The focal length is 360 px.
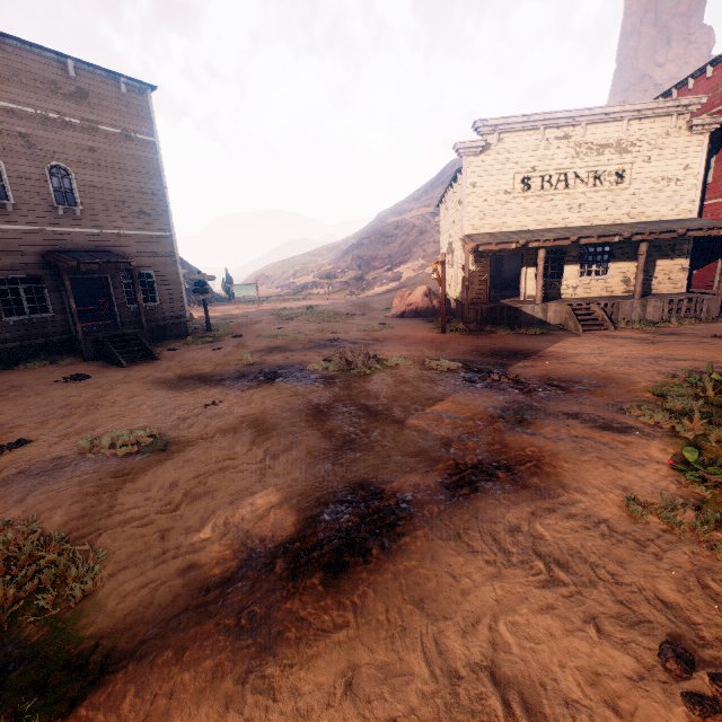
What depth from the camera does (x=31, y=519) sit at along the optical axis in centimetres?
441

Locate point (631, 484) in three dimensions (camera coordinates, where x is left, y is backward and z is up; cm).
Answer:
(-348, -465, -159)

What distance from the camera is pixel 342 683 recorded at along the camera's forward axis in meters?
2.57

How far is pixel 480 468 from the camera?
5.23 meters

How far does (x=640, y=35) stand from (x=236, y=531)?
117 m

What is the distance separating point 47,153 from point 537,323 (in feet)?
67.1

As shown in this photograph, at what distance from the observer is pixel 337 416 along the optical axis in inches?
291

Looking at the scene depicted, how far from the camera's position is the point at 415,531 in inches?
159

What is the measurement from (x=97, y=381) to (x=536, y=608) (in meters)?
12.5

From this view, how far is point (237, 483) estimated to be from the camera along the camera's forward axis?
520cm

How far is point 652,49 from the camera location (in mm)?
75250

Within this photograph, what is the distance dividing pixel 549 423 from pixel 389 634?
4.93 meters

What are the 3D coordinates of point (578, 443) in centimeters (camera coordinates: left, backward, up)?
(-346, -575, -132)

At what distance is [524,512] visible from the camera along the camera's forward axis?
13.9 feet

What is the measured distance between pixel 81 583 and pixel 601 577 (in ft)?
16.4

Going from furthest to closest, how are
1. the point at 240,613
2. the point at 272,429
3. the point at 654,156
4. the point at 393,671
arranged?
the point at 654,156 > the point at 272,429 > the point at 240,613 > the point at 393,671

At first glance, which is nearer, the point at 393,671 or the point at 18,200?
the point at 393,671

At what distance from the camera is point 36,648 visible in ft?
9.76

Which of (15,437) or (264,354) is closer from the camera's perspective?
(15,437)

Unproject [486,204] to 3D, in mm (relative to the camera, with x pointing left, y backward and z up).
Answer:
(-5836, -16750, 7250)

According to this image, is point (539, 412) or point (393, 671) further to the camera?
point (539, 412)

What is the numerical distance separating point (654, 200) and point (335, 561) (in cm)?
2030

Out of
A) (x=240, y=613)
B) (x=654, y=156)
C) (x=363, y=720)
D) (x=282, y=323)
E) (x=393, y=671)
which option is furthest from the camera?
(x=282, y=323)
